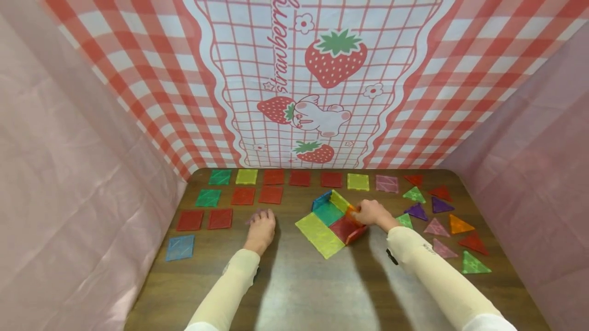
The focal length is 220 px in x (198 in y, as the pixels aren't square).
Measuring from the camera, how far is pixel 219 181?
83.5 cm

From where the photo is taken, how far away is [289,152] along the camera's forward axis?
0.768m

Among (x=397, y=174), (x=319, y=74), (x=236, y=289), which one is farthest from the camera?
(x=397, y=174)

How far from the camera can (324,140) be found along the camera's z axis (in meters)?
0.698

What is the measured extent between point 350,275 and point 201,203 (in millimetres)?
527

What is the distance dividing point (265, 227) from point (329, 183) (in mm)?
316

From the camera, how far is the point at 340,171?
2.781 ft

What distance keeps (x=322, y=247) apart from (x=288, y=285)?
146 millimetres

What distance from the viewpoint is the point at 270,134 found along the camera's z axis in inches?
27.09

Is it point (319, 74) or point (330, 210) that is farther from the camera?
point (330, 210)

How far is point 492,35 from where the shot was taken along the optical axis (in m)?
0.442

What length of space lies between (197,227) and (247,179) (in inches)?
9.55

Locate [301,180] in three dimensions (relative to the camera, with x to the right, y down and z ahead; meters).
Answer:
(0.046, 0.066, 0.827)

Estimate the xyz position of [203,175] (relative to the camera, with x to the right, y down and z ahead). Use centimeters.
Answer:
(-33.2, 4.5, 86.1)

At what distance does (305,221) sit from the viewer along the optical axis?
2.330 ft

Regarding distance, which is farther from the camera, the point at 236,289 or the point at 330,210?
the point at 330,210

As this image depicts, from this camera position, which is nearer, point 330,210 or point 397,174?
point 330,210

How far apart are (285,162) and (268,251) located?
345mm

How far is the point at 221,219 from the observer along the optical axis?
0.729m

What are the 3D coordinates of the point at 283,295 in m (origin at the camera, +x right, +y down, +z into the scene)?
(-0.016, 0.372, 0.572)

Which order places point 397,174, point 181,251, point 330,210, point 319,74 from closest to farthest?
point 319,74, point 181,251, point 330,210, point 397,174

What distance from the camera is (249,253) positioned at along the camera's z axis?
0.510 m

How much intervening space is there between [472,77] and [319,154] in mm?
452
